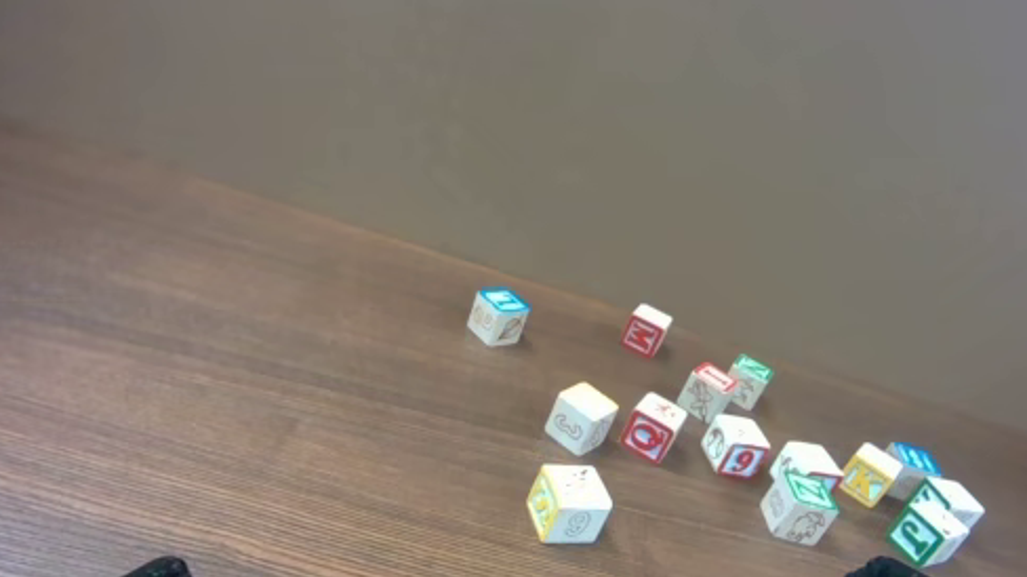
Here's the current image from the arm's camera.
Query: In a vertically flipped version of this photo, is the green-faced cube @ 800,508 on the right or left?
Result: right
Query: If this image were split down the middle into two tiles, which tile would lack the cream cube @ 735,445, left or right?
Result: left
